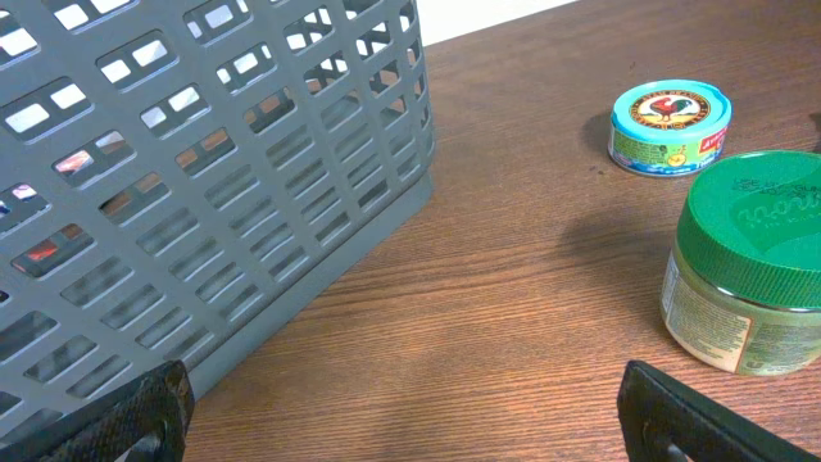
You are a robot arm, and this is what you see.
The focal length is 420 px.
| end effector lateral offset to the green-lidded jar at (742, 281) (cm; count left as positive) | -12.7 |
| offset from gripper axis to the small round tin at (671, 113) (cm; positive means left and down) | (-18.4, -2.5) |
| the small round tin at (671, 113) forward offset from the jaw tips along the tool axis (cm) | 22.6 |
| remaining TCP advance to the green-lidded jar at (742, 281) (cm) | 6.3 |
